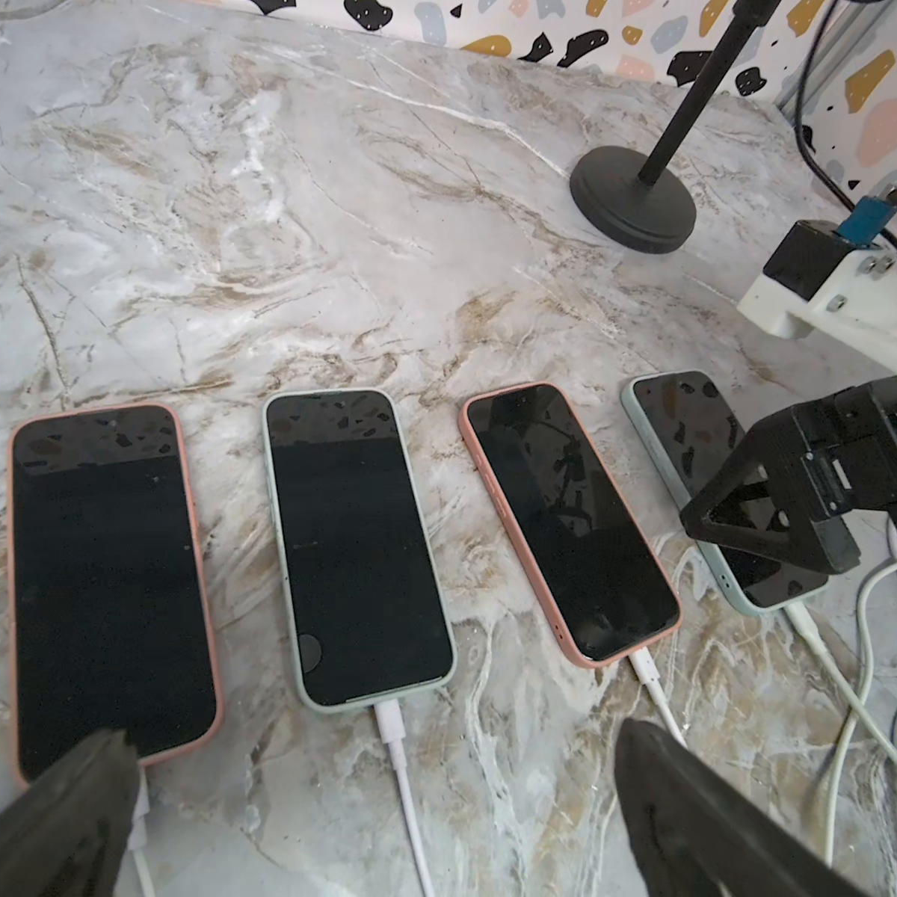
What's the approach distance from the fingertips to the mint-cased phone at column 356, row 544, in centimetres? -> 13.6 centimetres
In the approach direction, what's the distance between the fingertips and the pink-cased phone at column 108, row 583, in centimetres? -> 10.4 centimetres
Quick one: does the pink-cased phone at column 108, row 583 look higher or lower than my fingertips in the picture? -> higher
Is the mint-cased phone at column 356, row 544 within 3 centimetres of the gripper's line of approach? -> nope
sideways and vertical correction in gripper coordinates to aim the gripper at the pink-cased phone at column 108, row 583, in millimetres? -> left: 110 millimetres and down: 47 millimetres
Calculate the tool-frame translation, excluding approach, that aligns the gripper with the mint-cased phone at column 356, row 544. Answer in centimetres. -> left: 0.9 centimetres and down: 5.1 centimetres
